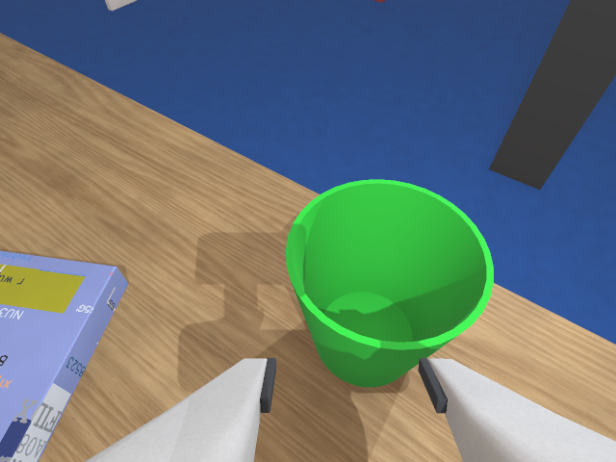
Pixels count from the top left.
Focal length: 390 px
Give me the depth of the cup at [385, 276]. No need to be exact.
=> 25 cm
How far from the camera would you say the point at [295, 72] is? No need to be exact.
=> 209 cm
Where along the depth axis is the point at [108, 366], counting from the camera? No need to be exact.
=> 24 cm
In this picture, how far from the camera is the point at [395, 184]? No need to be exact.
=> 20 cm
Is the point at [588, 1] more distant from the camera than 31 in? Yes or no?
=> yes
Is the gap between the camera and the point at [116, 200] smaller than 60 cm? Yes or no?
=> yes
